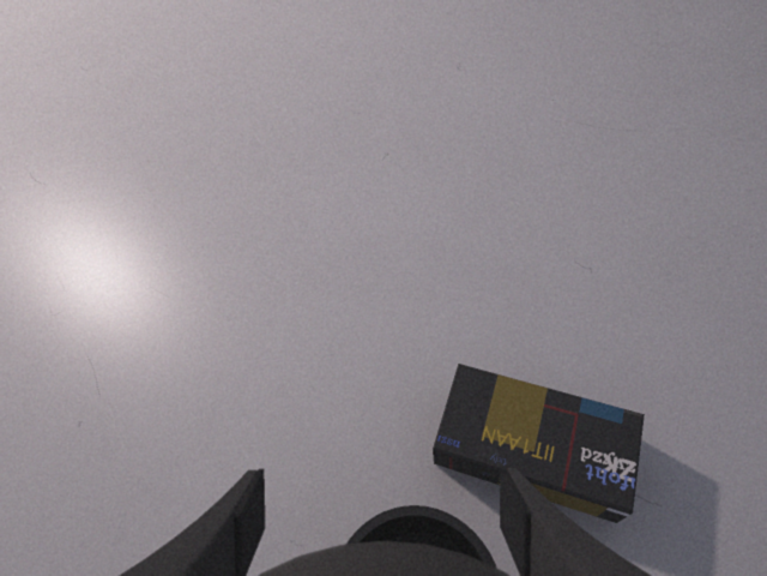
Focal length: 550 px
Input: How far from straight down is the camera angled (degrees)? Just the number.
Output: 32
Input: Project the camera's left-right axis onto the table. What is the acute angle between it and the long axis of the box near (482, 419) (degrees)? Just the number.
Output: 19
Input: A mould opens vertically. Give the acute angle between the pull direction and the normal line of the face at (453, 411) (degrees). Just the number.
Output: 1
